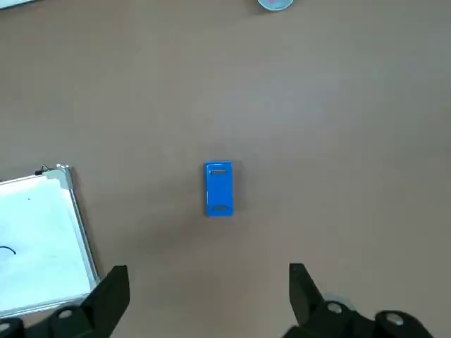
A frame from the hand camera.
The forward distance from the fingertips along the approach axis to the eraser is 0.382 m.
